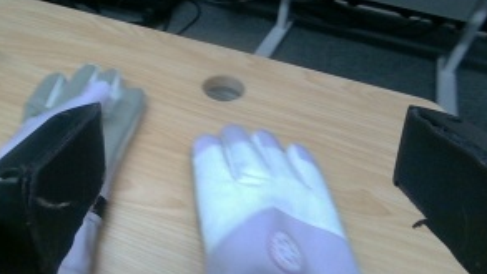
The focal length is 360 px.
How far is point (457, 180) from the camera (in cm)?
7.2
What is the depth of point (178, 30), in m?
1.74
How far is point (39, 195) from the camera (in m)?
0.06
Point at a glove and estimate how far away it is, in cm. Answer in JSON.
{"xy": [281, 263], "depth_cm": 22.4}
